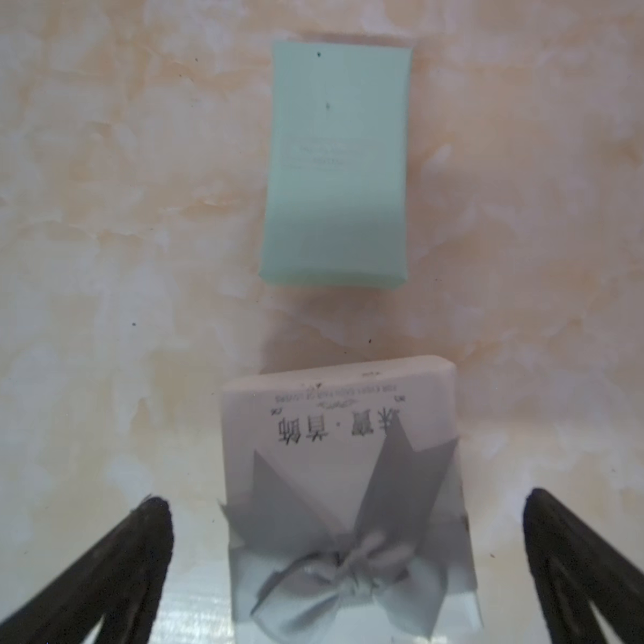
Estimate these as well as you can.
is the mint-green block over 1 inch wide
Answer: Yes.
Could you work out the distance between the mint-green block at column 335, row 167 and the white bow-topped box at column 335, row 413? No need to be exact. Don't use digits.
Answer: Three inches.
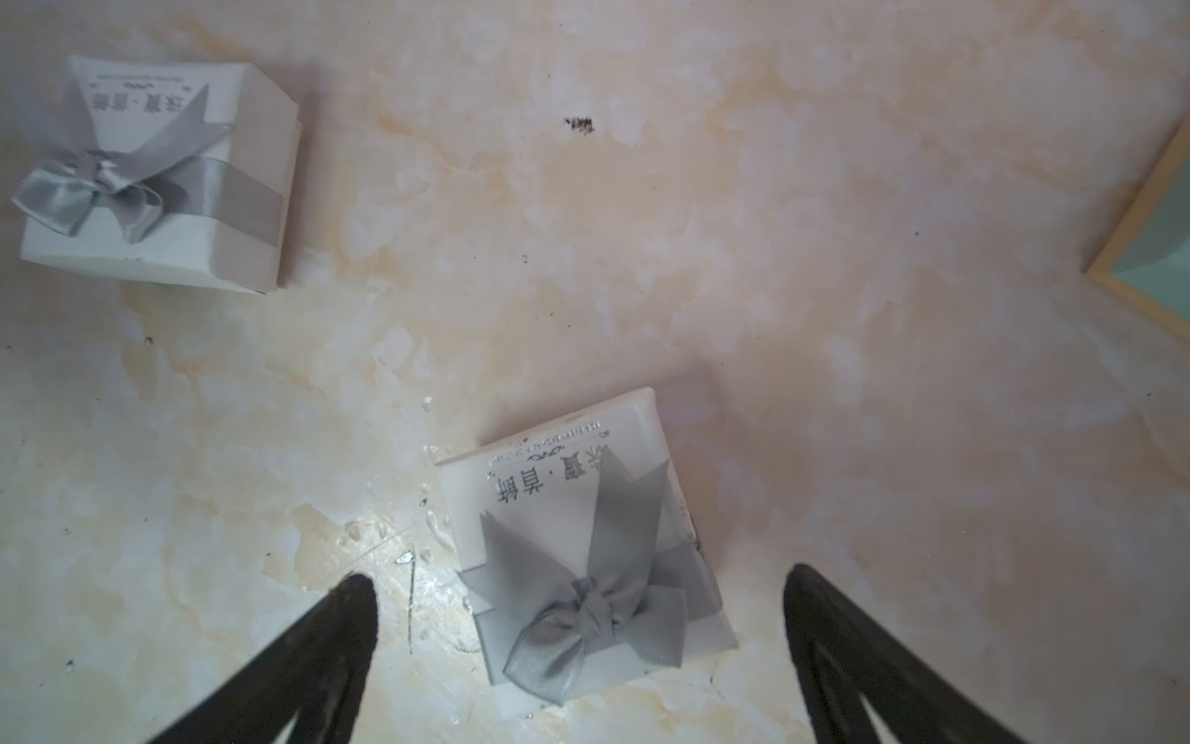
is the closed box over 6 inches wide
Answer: No.
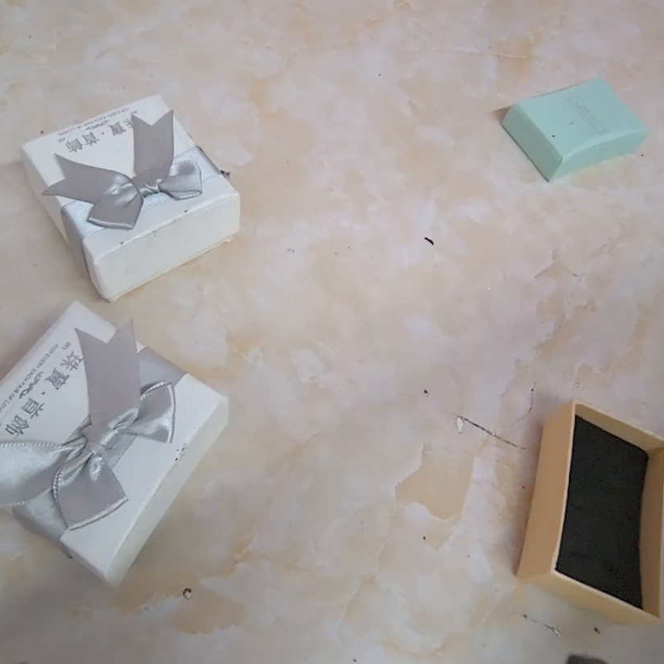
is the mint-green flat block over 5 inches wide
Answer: No.
